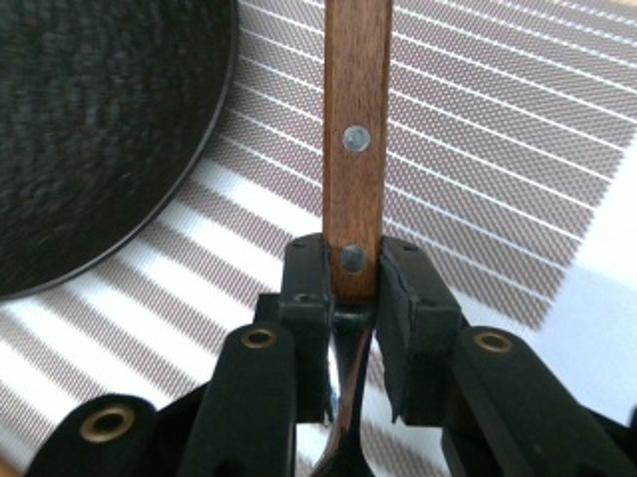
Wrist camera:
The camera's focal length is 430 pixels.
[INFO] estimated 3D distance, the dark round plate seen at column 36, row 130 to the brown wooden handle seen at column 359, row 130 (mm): 183
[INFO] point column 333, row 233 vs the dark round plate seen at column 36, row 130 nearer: point column 333, row 233
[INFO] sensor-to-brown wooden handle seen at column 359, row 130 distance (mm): 83
